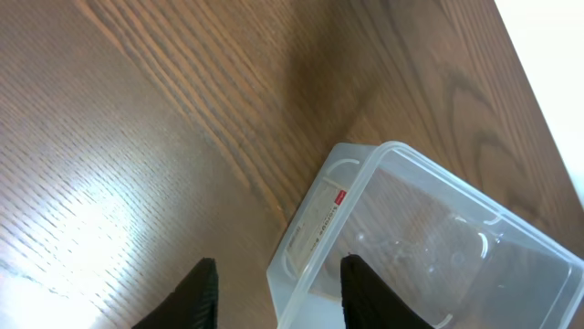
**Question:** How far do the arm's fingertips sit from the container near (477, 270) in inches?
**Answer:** 16.6 inches.

